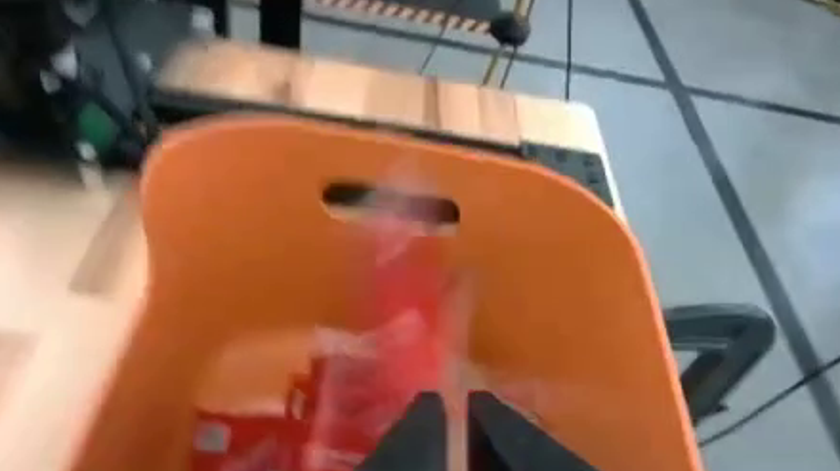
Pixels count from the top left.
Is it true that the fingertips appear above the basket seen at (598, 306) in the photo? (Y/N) N.
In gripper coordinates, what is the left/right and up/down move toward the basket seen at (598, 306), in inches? It's 2.6 inches right and 1.1 inches down.
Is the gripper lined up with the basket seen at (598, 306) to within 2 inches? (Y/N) N
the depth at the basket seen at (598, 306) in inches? About 9.6 inches from the camera.
